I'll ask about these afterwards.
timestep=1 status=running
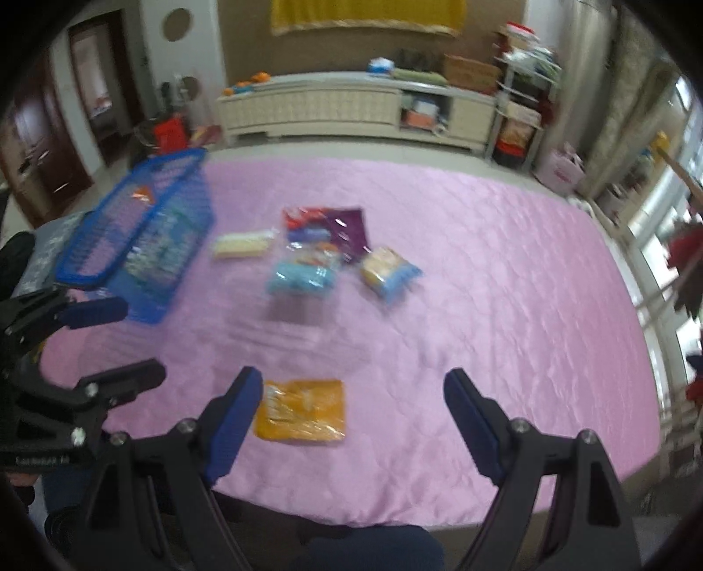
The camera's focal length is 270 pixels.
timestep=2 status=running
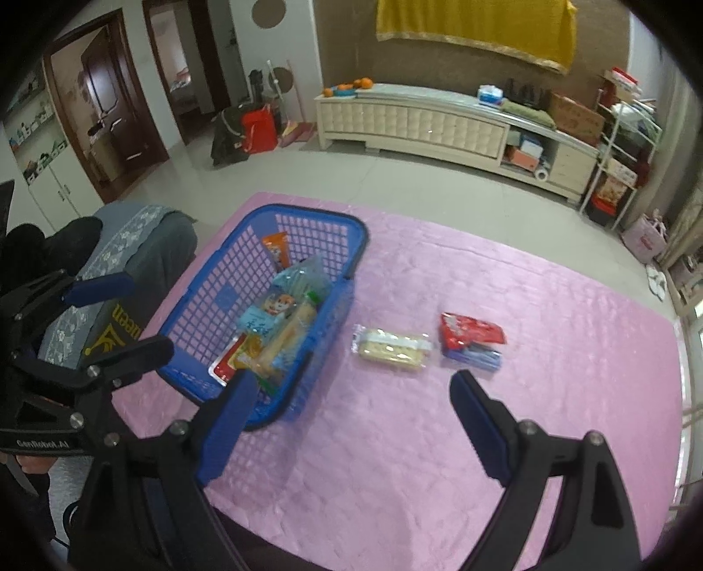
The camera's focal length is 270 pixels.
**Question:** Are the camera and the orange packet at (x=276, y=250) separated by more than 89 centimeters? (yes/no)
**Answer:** no

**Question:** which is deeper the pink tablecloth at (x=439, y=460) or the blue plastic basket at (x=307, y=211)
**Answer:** blue plastic basket

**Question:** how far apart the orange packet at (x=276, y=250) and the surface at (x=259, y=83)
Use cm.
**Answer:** 190.8

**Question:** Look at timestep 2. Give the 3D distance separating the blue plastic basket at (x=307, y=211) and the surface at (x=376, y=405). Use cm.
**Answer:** 25.7

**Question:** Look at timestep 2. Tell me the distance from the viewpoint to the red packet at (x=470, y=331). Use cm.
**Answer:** 32.8

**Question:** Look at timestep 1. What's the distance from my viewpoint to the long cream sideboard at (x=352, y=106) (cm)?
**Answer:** 125.4

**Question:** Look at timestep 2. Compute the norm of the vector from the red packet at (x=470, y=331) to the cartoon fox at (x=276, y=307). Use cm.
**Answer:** 25.5

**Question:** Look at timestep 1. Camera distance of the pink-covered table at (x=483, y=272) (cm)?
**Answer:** 33.2

